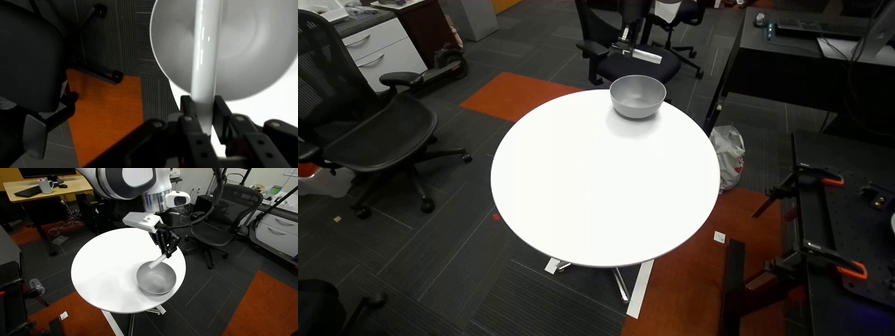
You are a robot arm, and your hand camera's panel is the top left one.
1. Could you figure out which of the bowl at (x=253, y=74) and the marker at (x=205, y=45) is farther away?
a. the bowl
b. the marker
a.
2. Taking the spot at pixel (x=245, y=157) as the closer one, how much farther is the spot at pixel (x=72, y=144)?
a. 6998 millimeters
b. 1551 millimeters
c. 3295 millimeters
b.
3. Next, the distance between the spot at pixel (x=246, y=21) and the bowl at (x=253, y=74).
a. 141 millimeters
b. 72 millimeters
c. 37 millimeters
b.
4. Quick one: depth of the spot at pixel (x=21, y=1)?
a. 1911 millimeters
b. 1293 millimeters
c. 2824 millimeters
b.
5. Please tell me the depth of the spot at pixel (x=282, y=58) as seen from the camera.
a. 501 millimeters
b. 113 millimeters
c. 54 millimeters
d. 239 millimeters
d.
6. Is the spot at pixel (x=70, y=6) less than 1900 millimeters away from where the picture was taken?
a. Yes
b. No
a.
